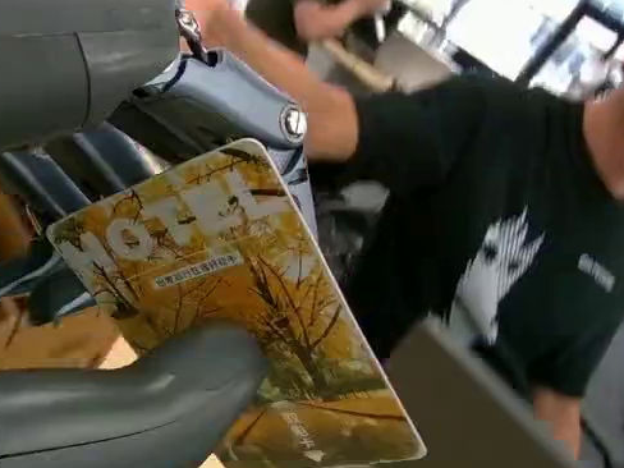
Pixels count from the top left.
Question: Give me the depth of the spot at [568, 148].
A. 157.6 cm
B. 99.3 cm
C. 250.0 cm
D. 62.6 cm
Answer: D.

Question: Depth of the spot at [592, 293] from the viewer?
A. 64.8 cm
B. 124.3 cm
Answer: A.

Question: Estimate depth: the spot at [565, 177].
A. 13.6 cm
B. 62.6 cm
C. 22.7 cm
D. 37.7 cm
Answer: B.

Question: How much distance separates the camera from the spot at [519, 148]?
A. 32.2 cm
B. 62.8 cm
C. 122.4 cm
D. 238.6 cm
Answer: B.

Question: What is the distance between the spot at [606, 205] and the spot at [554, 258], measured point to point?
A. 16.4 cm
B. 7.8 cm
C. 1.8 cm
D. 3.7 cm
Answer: B.

